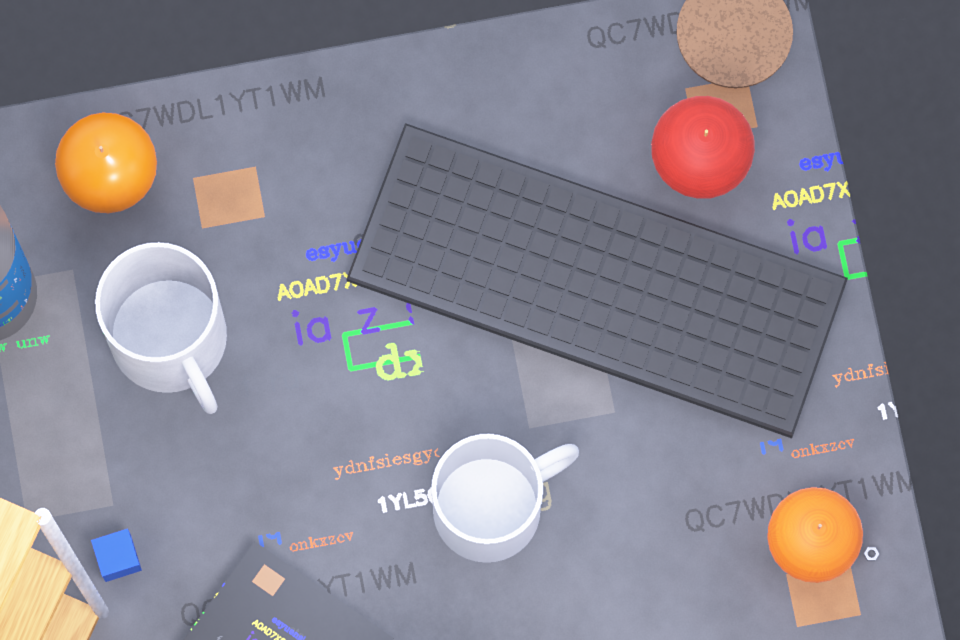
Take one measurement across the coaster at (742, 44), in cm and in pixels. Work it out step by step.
Real size: about 8.6 cm
Edges: (678, 44), (790, 44)
Size in pixels = 790 - 678 = 112 px
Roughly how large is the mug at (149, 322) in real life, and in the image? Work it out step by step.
Real size: about 9.8 cm
Edges: (97, 315), (226, 333)
Size in pixels = sqrt((226 - 97)^2 + (333 - 315)^2) = 130 px
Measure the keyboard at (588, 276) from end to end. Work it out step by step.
Real size: about 35.7 cm
Edges: (376, 201), (819, 358)
Size in pixels = sqrt((819 - 376)^2 + (358 - 201)^2) = 470 px
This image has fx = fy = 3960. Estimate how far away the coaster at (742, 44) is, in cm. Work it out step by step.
Depth = focal length * real size / size in pixels = 3960 * 8.6 / 112 = 304.1 cm
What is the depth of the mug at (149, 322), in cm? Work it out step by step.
Depth = focal length * real size / size in pixels = 3960 * 9.8 / 130 = 298.5 cm
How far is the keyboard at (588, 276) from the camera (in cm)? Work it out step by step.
Depth = focal length * real size / size in pixels = 3960 * 35.7 / 470 = 300.8 cm
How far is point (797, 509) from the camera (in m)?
2.920
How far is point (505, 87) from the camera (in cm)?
305.1
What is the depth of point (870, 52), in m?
3.806
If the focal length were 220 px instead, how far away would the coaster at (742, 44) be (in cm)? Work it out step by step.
Depth = focal length * real size / size in pixels = 220 * 8.6 / 112 = 16.9 cm
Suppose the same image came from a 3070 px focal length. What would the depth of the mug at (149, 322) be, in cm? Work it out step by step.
Depth = focal length * real size / size in pixels = 3070 * 9.8 / 130 = 231.4 cm
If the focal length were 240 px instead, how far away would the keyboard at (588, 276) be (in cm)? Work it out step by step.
Depth = focal length * real size / size in pixels = 240 * 35.7 / 470 = 18.2 cm
